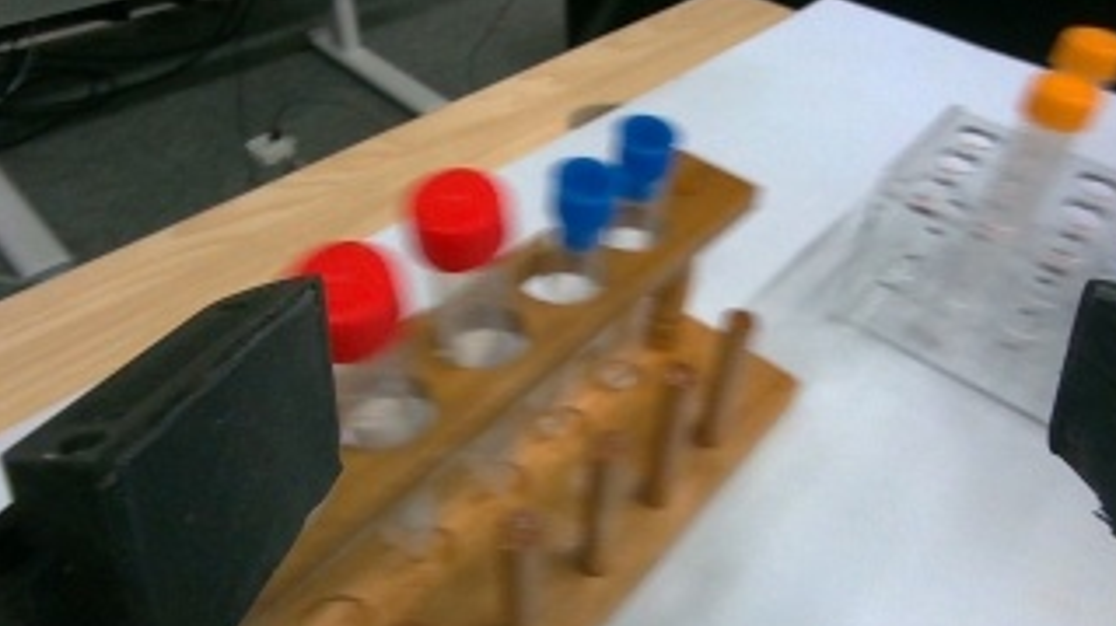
Teleop here, how wide is the red cap at pixel (456, 201) so I can set the jaws? Answer in mm.
Answer:
Looks like 17 mm.
What's the as-the-crow-flies distance from the red cap at pixel (456, 201) to the orange cap at pixel (1093, 50)? Answer in mm.
Answer:
About 233 mm apart.
